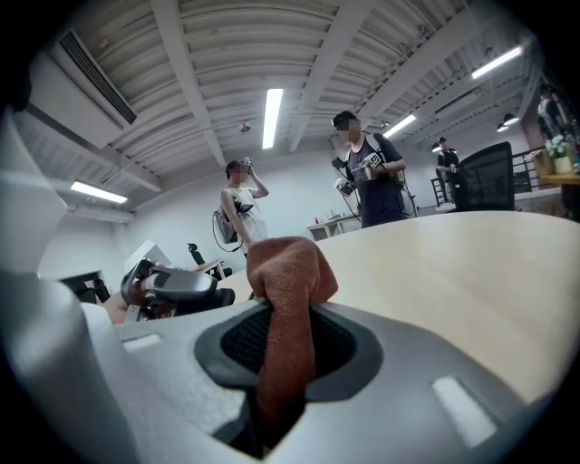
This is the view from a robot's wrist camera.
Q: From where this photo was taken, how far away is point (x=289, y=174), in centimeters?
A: Estimated at 336.7 centimeters.
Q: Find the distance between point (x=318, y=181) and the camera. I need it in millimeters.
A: I'd say 3543 millimeters.
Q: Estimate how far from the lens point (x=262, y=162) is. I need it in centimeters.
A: Estimated at 319.5 centimeters.
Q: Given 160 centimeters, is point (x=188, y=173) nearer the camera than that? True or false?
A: false
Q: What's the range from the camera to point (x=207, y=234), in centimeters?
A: About 295.1 centimeters.
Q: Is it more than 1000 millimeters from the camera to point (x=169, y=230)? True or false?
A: true
